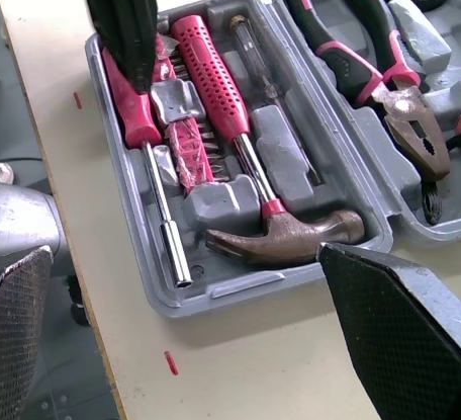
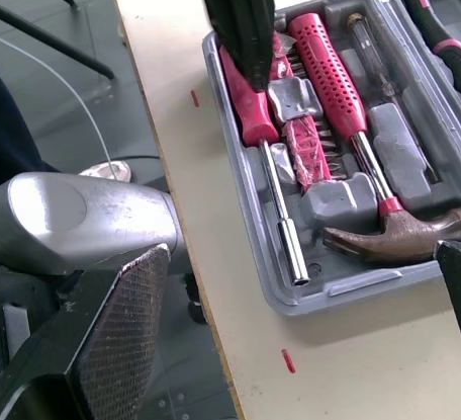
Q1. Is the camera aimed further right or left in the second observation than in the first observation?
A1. left

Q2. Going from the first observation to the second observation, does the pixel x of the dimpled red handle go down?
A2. no

